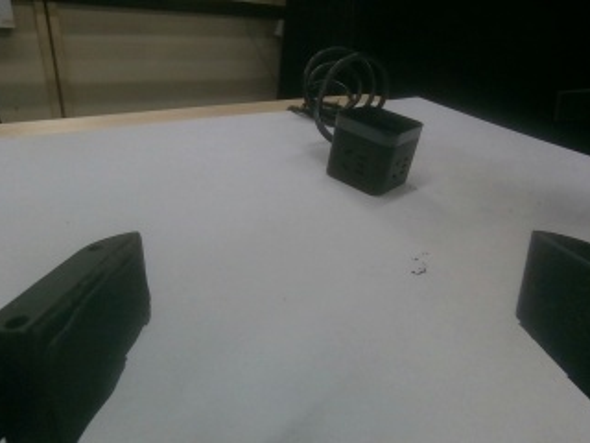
The depth of pixel x=349, y=41 is 43.6 in.
The photo places pixel x=303, y=39 at a depth of 52.4 in.
Of pixel x=47, y=109 and pixel x=417, y=347, the one sitting further away is pixel x=47, y=109.
